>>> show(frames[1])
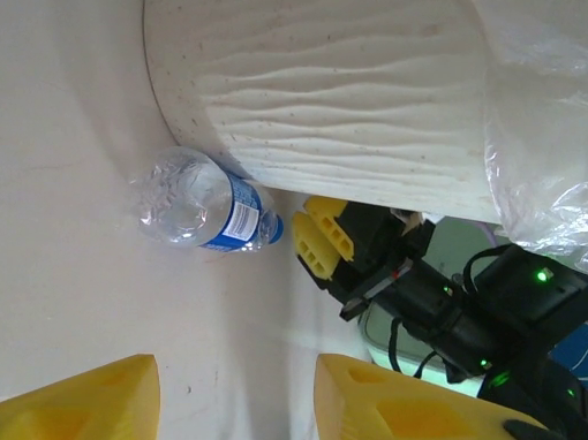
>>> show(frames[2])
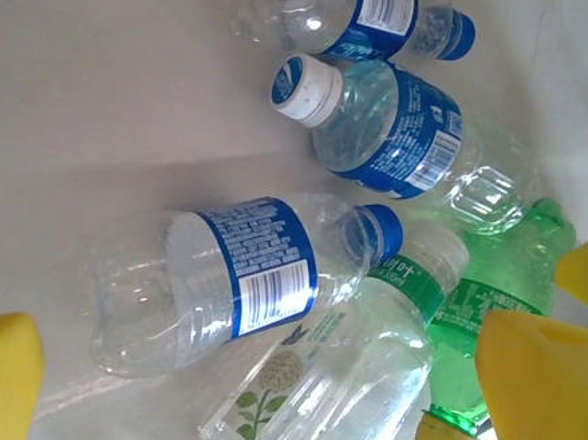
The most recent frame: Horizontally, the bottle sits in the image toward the right.
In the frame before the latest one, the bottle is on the left.
